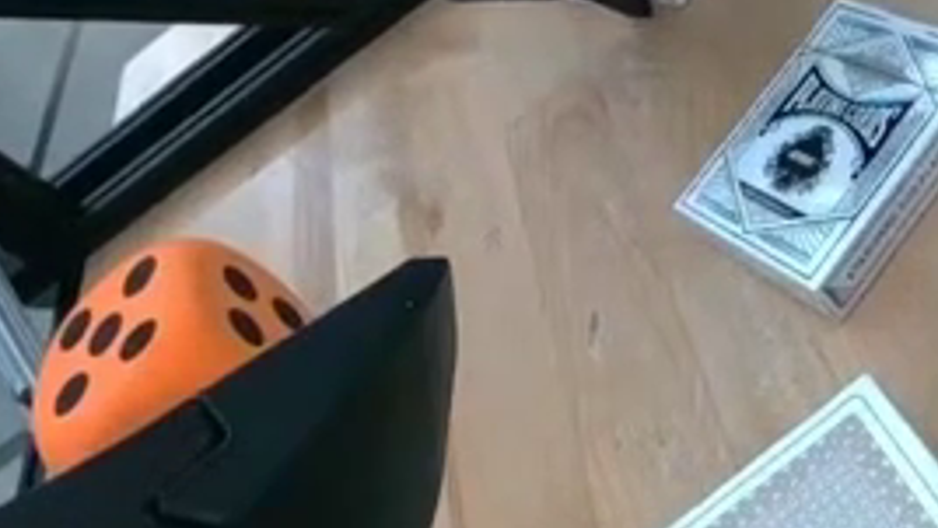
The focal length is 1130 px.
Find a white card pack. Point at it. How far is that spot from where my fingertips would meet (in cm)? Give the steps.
Where the fingertips would meet: at (702, 298), depth ≈ 10.9 cm
White card pack: at (810, 194), depth ≈ 33.2 cm
Forward = object depth - fingertip depth = 33.2 - 10.9 = 22.3 cm
Right of the fingertips ≈ 5.3 cm
Down from the fingertips ≈ 0.7 cm
Distance = √(forward² + right² + down²) = √(22.3² + 5.3² + 0.7²) = 22.9 cm
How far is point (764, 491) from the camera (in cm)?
28.4
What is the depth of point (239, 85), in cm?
60.5
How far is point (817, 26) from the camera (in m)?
0.374
